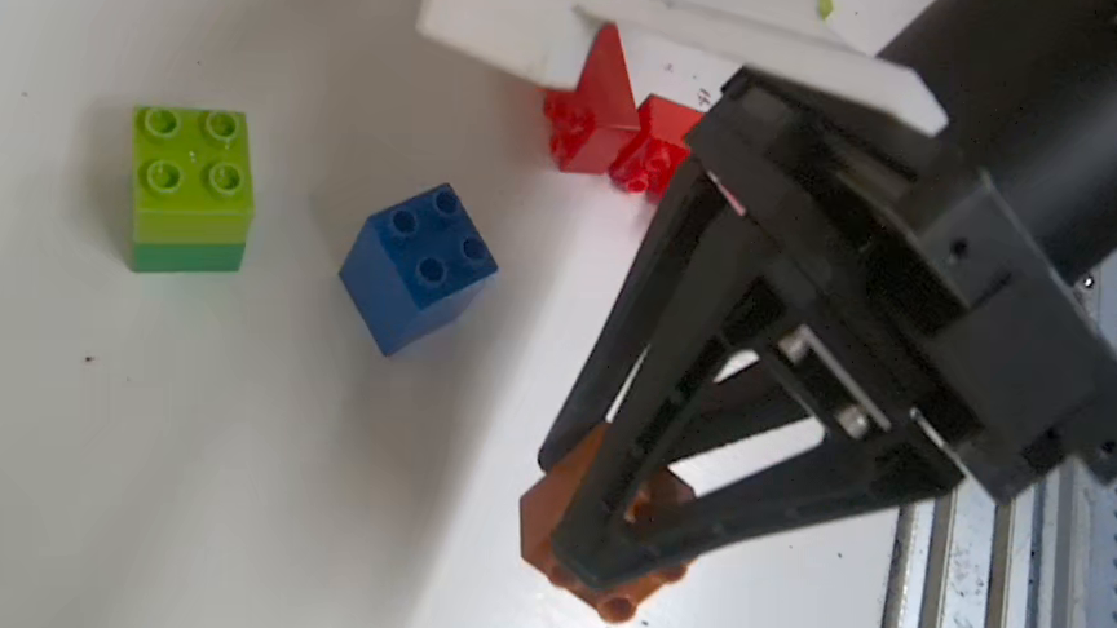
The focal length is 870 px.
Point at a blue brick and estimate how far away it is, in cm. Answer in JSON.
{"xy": [419, 268], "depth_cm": 25.6}
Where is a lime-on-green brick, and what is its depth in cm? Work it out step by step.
Pixel: (189, 185)
Edges: (190, 272), (195, 109)
Apparent size = √((195 − 190)² + (272 − 109)²) = 163 px
Real size ≈ 4.6 cm
Depth = focal length × real size / apparent size = 870 × 4.6 / 163 = 24.6 cm
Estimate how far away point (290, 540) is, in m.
0.252
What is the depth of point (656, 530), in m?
0.186
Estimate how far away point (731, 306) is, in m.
0.164
